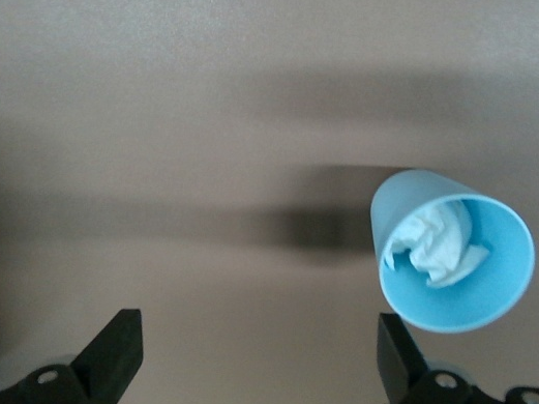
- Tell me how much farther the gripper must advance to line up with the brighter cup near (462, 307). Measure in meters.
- Approximately 0.066 meters.
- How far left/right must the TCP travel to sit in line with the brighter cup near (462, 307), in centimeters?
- For the brighter cup near (462, 307): 11.3 centimeters right.
